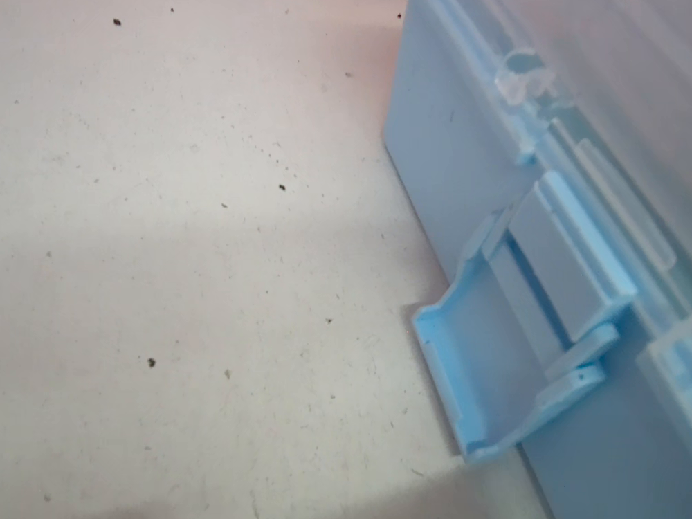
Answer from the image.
Prompt: The spot at <135, 499> or the spot at <446, 409>: which one is nearer the camera?
Response: Should be the spot at <135, 499>.

Prompt: The side latch at pixel <499, 366> — depth? No need to be exact.
Response: Its depth is about 13 cm.

Prompt: depth check: the spot at <397, 277> vs the spot at <311, 104>, which is farther
Response: The spot at <311, 104> is further away.

Prompt: Is it more than 30 cm from the camera to the spot at <471, 389>?
Response: no

Prompt: For this image, determine the depth of the spot at <5, 84>. No need to be exact.
Response: Its depth is about 20 cm.

Prompt: Guess how far the spot at <233, 202> is from the lens. No need to be exact.
Response: Somewhere near 18 cm.

Prompt: What distance separates the side latch at pixel <499, 366> from the spot at <446, 409>? No need to be exact.
Response: Looks like 2 cm.

